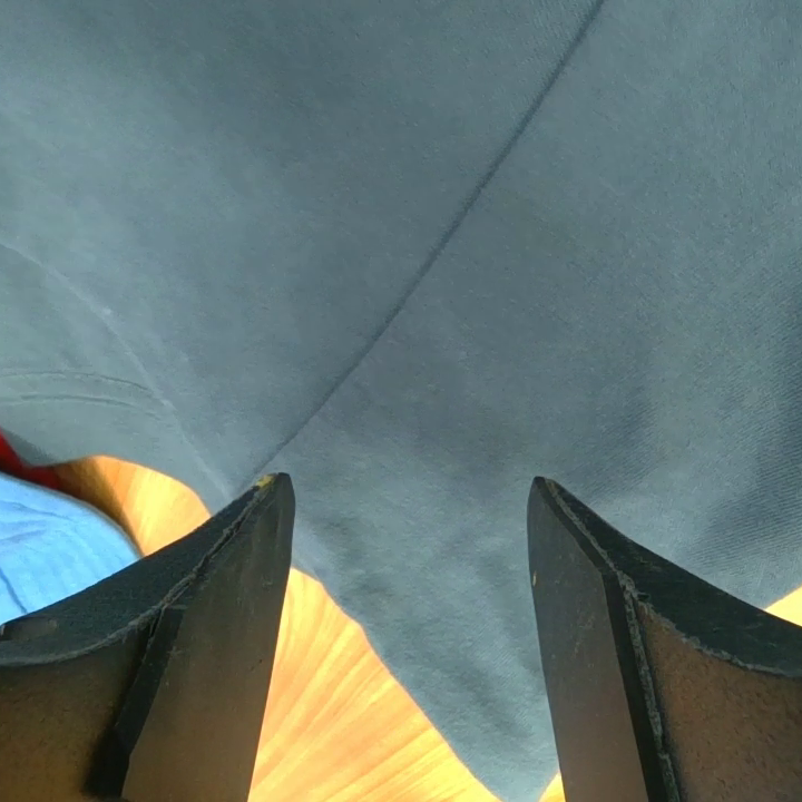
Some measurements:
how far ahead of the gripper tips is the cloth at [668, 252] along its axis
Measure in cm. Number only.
2.8
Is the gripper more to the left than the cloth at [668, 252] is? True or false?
true
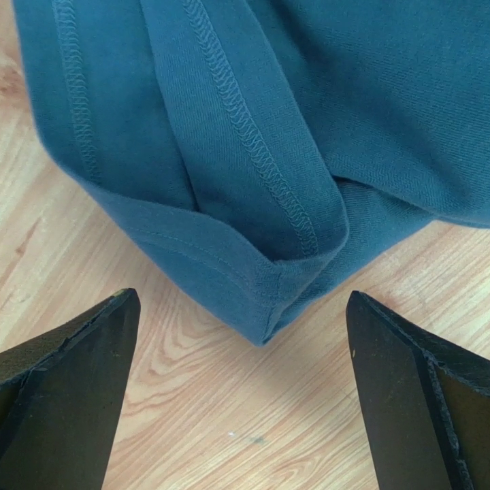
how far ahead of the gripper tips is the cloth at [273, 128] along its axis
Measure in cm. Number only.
4.5
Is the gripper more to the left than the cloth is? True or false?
true
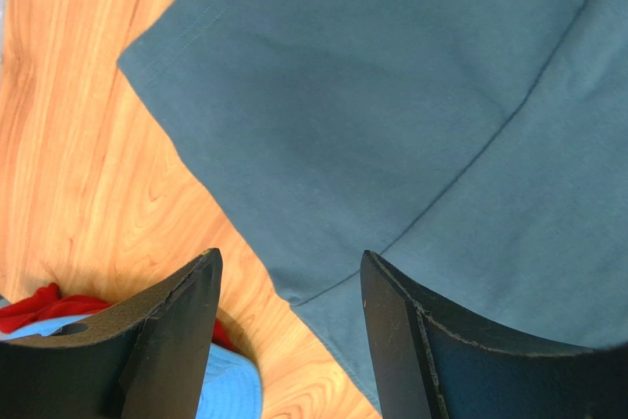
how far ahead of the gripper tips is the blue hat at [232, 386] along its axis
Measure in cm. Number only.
0.8
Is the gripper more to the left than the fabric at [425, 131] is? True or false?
true
